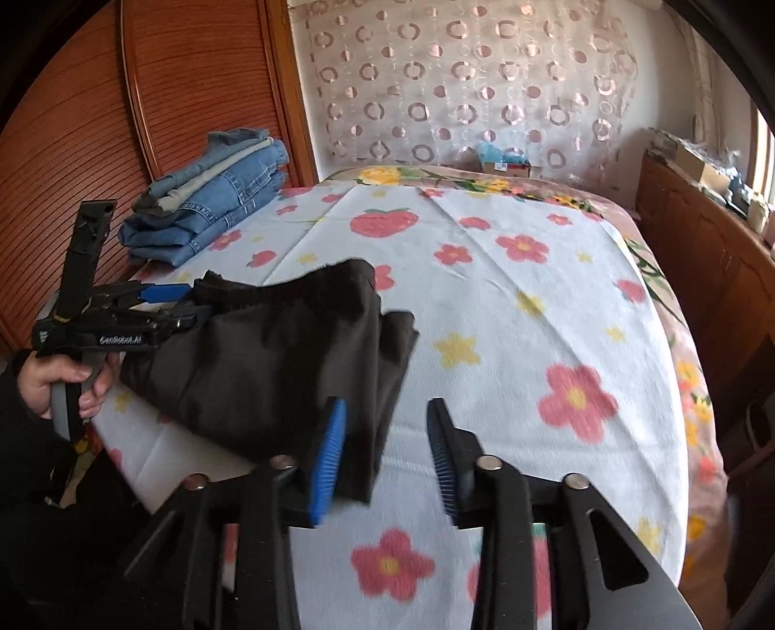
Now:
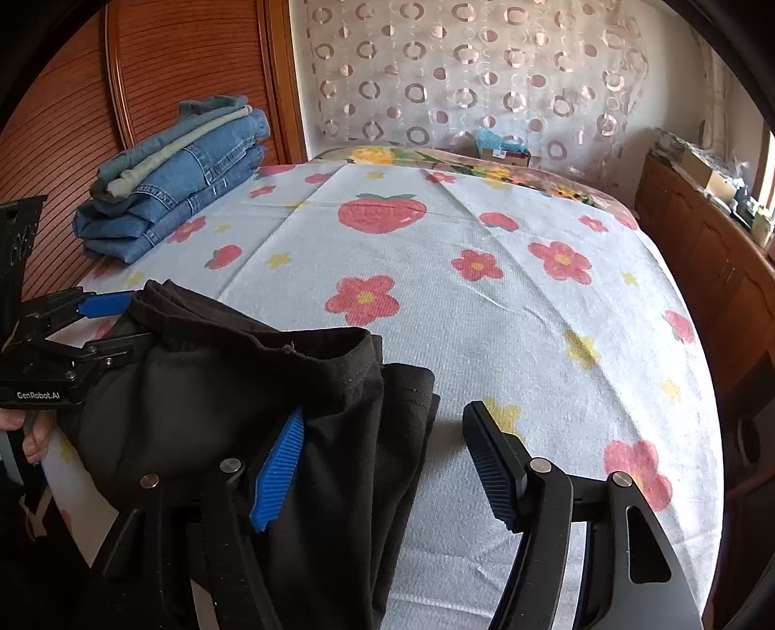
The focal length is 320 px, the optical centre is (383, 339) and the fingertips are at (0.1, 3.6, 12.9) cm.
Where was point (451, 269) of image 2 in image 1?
[433, 258]
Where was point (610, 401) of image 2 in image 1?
[552, 337]
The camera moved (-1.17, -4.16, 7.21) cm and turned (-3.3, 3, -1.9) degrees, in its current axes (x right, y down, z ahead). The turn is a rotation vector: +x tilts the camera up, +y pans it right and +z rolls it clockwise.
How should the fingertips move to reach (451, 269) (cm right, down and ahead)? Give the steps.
Match in image 1: (433, 258)
Lens distortion: small
Without the rotation = (433, 258) rotated by (3.3, -3, 1.9) degrees = (420, 240)
Shift in x = 420 − 451 = -31 px
Pixels from centre = 420 − 383 = 37 px
Depth = (focal length × move right − pixels from centre × move ahead) ÷ shift = (320 × (-1.17) − 37 × 7.21) ÷ (-31) = (-374.4 − 266.77) ÷ (-31) = -641.17 ÷ (-31) = 20.7 cm
Right of the camera ≈ 4.6 cm
Down from the camera ≈ -4.6 cm
Offset = (right, down, depth) − fingertips = (4.6, -4.6, 20.7) − (0.1, 3.6, 12.9) = (4.5, -8.2, 7.8) cm
Is that point where the fingertips would close? no
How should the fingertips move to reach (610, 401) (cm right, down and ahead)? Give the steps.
Match in image 1: (552, 337)
Lens distortion: too large to triangulate
Depth by eye ≈ 13.2 cm
Right of the camera ≈ 11.8 cm
Down from the camera ≈ 3.2 cm
Offset = (right, down, depth) − fingertips = (11.8, 3.2, 13.2) − (0.1, 3.6, 12.9) = (11.7, -0.4, 0.3) cm
Is that point where the fingertips would close? no
